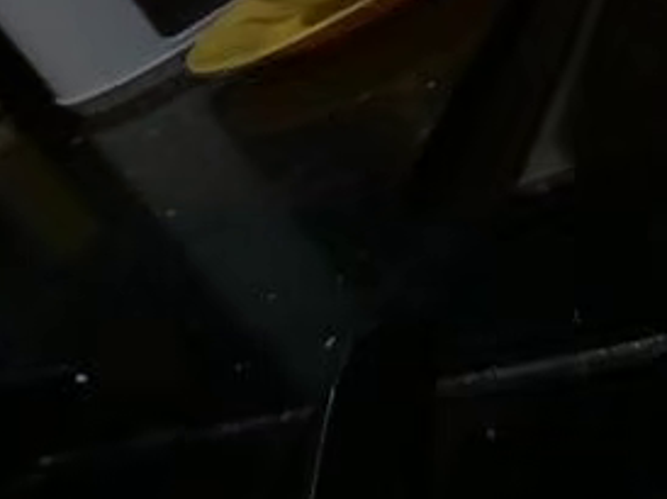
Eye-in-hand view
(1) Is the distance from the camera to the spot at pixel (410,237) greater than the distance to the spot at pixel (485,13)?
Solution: no
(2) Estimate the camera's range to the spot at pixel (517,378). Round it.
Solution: The camera is 0.18m from the spot at pixel (517,378).
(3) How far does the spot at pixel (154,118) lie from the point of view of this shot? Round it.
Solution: That's 0.57m.
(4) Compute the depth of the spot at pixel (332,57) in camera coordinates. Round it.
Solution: Its depth is about 0.49m.
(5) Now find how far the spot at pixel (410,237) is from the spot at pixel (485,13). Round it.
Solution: Around 0.18m, point to point.
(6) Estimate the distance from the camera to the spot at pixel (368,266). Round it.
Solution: The camera is 0.26m from the spot at pixel (368,266).
